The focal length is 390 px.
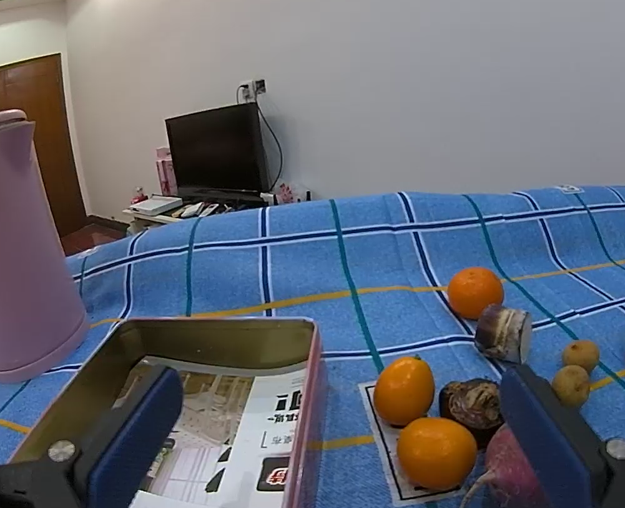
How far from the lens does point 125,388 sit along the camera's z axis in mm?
244

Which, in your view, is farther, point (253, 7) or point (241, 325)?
point (253, 7)

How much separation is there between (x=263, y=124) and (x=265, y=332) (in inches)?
68.53

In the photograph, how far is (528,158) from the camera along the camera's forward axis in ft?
3.77

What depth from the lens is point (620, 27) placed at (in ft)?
2.49

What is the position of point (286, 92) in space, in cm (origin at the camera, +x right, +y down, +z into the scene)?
(-12.8, -75.6, 167.5)

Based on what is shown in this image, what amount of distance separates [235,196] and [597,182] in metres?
1.62

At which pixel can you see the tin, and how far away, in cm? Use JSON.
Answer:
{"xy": [201, 337], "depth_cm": 25.5}

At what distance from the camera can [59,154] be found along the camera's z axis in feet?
11.32

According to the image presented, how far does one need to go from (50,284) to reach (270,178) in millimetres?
1657

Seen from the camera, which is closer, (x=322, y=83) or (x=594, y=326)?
(x=594, y=326)

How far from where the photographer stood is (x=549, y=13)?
35.39 inches

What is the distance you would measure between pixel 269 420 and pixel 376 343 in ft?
0.34

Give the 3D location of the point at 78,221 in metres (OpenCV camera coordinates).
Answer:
(-2.683, -0.376, 3.775)

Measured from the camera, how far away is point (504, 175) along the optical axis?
1.23 meters

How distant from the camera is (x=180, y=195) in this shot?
7.267 feet

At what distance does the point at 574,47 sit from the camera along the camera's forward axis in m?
0.89

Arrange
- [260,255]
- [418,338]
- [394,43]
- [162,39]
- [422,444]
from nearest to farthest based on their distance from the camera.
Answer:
1. [422,444]
2. [418,338]
3. [260,255]
4. [394,43]
5. [162,39]
